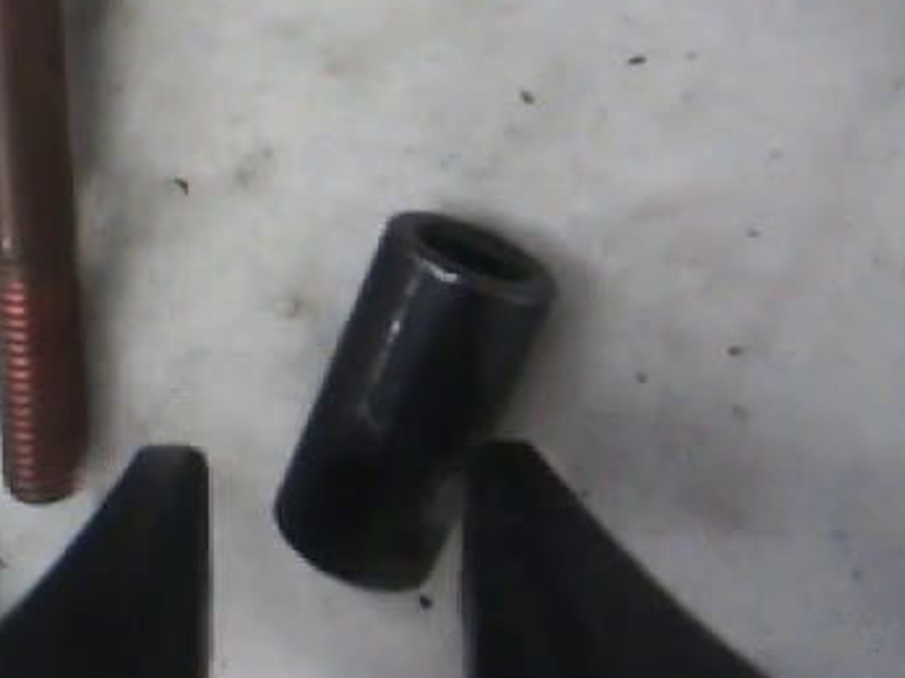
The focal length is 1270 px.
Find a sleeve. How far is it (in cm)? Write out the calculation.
Location: (423, 368)
Edges: (338, 576), (485, 228)
Size in pixels = √((485 - 338)² + (576 - 228)²) = 378 px
Actual size ≈ 3.7 cm
Distance = focal length · actual size / size in pixels = 1270 · 3.7 / 378 = 12.4 cm
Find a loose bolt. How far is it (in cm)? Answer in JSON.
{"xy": [19, 160], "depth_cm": 13.1}
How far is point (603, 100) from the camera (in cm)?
12.3
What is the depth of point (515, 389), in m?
0.12
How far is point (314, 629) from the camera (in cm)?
14.3
